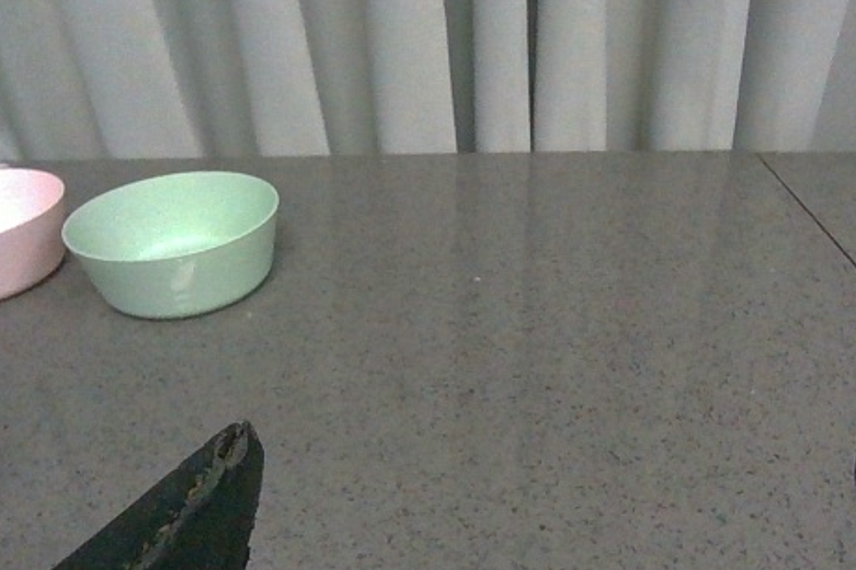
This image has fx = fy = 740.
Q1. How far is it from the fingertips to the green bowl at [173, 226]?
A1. Approximately 42.9 cm

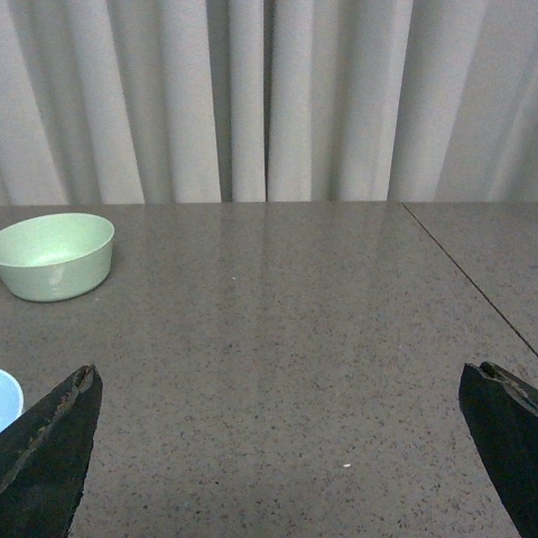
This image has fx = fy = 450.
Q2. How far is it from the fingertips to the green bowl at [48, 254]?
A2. Approximately 42.9 cm

